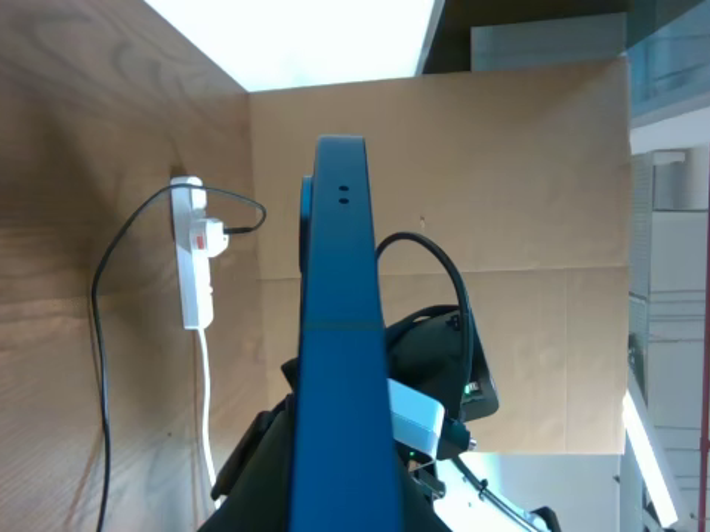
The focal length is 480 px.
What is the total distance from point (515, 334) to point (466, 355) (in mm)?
804

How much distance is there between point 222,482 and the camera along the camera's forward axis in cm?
24.8

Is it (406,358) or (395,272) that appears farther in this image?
(395,272)

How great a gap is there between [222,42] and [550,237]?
0.717 meters

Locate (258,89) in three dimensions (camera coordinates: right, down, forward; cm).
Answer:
(-20.8, -37.7, 101.5)

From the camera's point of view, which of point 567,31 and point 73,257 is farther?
point 567,31

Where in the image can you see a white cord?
(206, 399)

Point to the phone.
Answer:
(342, 340)

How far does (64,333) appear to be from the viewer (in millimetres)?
393

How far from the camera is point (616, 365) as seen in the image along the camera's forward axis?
3.337 ft

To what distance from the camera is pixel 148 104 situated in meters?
0.567

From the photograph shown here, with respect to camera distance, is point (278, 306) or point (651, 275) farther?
point (651, 275)

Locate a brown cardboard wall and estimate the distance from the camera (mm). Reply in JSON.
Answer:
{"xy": [521, 176], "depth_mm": 985}

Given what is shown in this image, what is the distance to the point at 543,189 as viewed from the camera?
984mm

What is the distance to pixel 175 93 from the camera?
0.644m

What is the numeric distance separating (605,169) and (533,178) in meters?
0.139

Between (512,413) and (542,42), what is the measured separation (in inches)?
31.74

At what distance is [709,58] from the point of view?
281.3 centimetres

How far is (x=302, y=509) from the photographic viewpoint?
0.054 m

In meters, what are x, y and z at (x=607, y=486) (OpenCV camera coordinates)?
(1.806, 1.588, 3.509)
